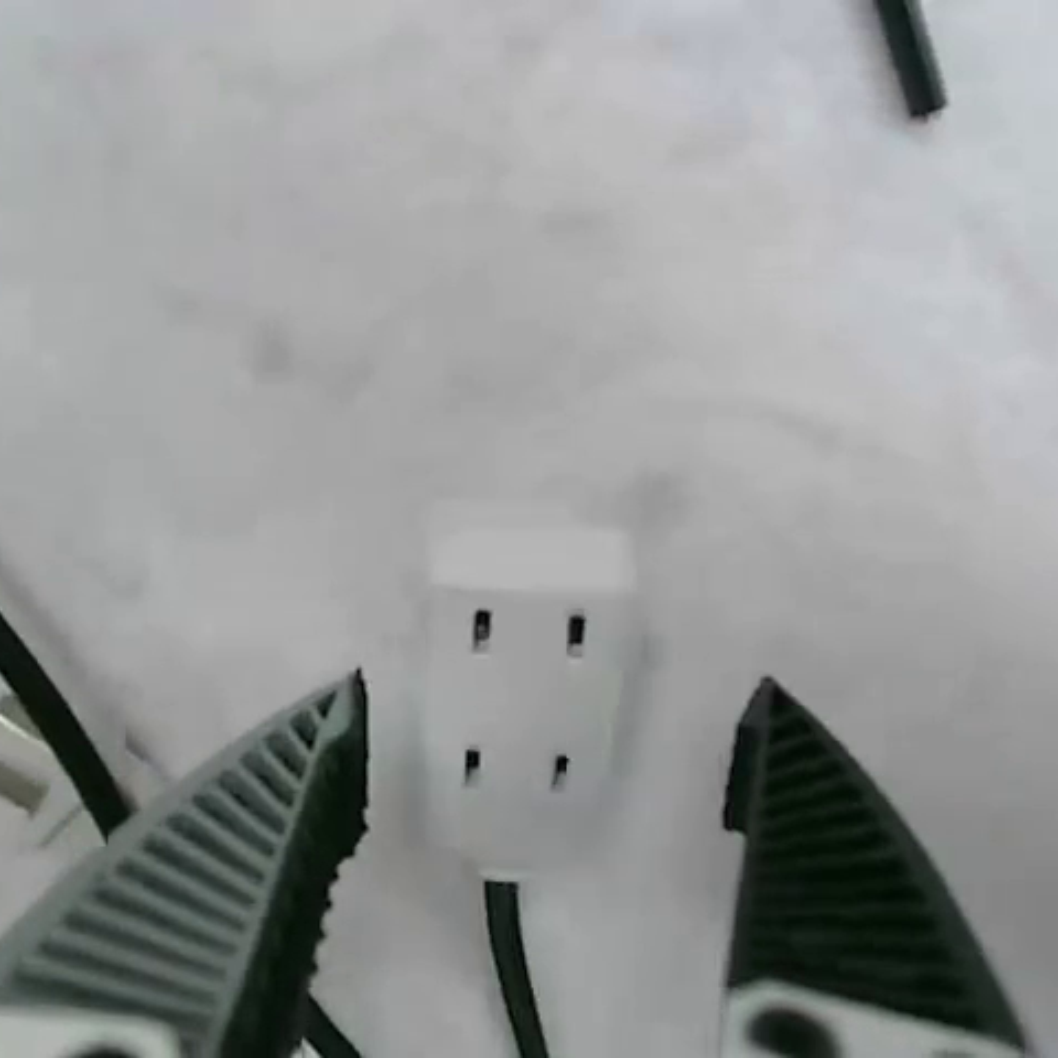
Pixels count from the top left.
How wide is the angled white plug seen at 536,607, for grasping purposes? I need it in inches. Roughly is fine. Somewhere near 1 in.
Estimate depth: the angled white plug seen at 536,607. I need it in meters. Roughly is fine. I'd say 0.14 m.
